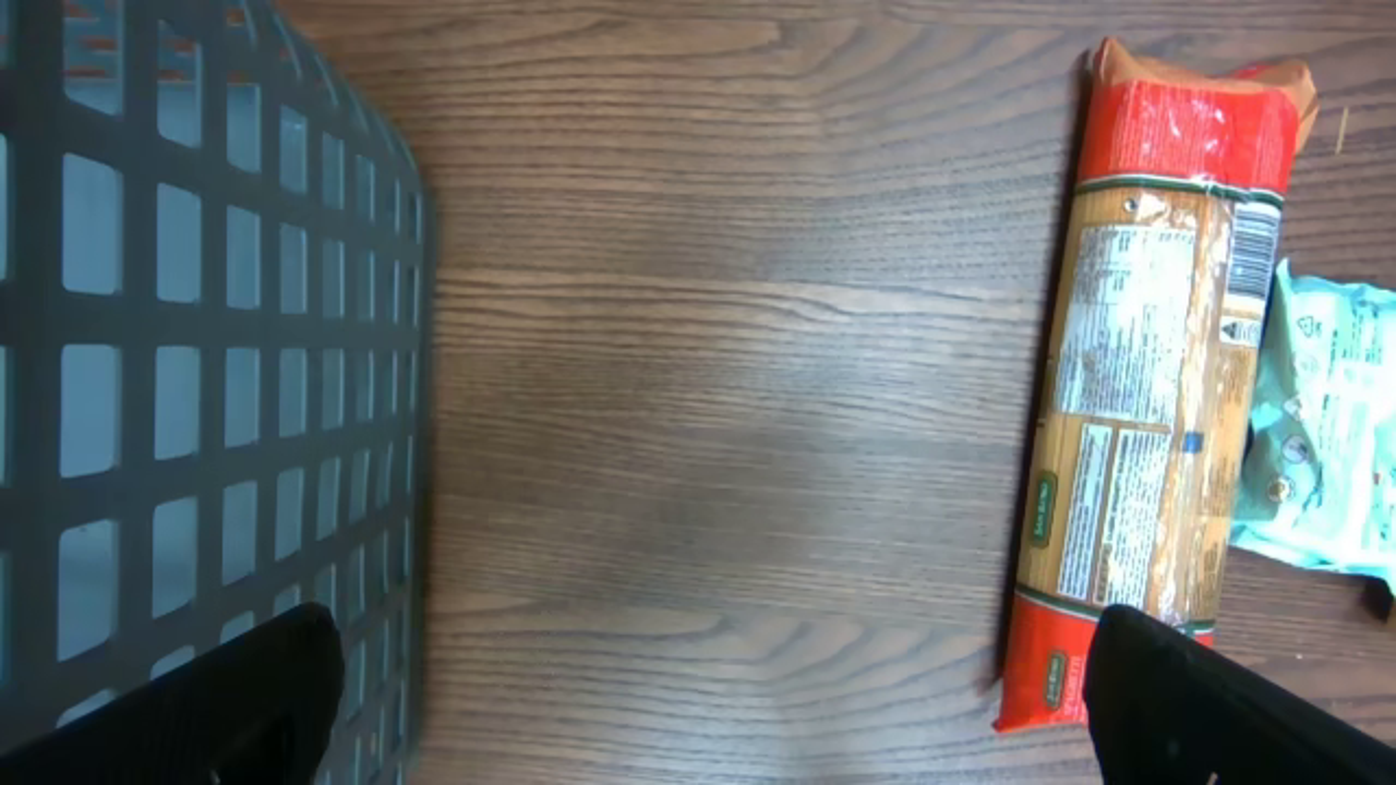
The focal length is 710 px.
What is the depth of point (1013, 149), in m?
0.33
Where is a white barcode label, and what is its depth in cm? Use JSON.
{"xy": [1257, 216], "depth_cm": 28.7}
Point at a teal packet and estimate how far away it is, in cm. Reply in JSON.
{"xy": [1316, 500], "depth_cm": 29.1}
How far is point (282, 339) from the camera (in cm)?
20.8
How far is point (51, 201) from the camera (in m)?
0.13
